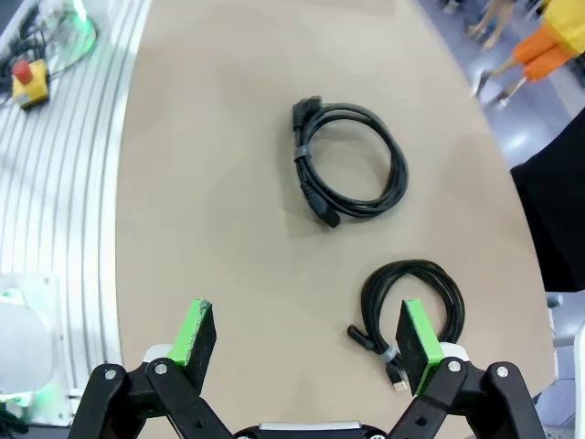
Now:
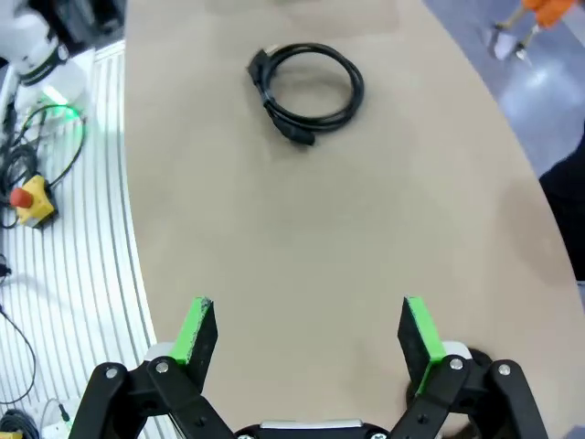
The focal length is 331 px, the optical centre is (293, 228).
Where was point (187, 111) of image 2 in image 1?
[204, 22]
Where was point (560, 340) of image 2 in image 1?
[516, 293]
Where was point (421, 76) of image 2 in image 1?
[407, 48]
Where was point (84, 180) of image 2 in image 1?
[83, 78]
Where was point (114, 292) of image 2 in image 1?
[80, 174]
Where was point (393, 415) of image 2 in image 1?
[344, 312]
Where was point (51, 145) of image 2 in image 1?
[60, 46]
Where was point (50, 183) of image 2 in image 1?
[50, 74]
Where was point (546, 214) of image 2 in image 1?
[504, 178]
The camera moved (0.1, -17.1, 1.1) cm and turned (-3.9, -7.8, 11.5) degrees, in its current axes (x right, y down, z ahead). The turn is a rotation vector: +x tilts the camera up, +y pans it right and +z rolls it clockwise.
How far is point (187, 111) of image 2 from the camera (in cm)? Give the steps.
Same point in image 1: (204, 22)
Lens distortion: too large to triangulate
Depth: about 45.2 cm
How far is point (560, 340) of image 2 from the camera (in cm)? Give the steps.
Same point in image 1: (516, 293)
Lens distortion: too large to triangulate
Depth: about 35.7 cm
